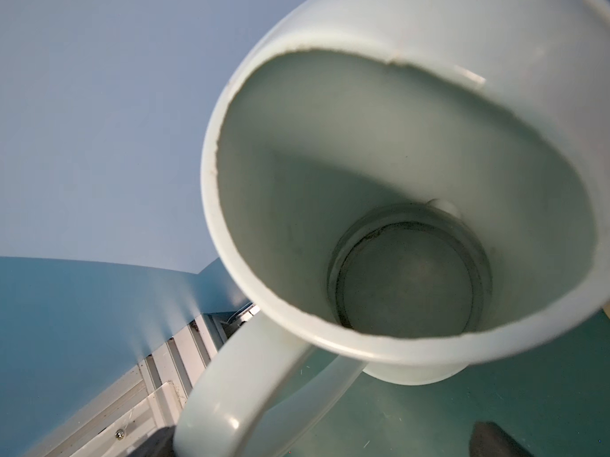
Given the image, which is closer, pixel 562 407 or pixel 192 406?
pixel 192 406

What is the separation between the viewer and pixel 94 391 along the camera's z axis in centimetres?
31.8

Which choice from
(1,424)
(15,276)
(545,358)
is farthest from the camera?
(1,424)

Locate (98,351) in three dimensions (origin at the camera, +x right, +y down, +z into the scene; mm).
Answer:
(-179, 102, 271)

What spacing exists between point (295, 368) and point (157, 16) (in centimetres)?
13.3

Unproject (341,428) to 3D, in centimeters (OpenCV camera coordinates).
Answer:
(3.2, 15.8, 23.9)

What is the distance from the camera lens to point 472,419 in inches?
8.21

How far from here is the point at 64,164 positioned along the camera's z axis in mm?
149

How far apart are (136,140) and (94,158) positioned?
0.78 inches

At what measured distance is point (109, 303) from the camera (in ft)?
0.768

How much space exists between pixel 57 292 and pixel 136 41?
0.521 ft

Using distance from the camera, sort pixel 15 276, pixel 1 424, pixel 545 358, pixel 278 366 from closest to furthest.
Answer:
1. pixel 278 366
2. pixel 15 276
3. pixel 545 358
4. pixel 1 424

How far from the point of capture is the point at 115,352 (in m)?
0.285

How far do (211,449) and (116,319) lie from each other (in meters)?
0.216

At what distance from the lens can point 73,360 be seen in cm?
26.4

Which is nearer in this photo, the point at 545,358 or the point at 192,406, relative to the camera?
the point at 192,406

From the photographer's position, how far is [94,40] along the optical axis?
0.123 metres

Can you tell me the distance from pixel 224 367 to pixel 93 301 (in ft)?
0.627

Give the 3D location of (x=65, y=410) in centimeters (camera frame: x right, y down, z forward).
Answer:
(-24.4, 17.6, 31.7)

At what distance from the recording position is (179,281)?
253 mm

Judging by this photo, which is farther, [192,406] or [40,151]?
[40,151]

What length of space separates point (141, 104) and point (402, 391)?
0.821 feet

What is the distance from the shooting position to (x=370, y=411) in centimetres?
23.5
